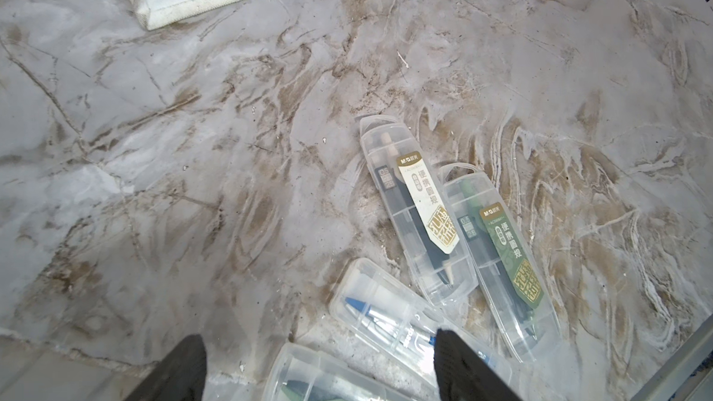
Q1. Which side edge, right or left, would the green label located at (504, 237) leave the frame through if it took the longest horizontal path out?
A1. left

Q2. Suppose the image is rotated 180 degrees. Which of the white label located at (411, 163) or the green label located at (504, 237) would end up nearer the top edge?
A2. the green label

Q3. If this photo were flipped upside down, would the green label located at (504, 237) appear above the white label located at (411, 163)?
A3. yes

Q4. When packing items in order from the camera's right side to its left side, would the gripper be packed before the green label located at (504, 237)?
A4. no

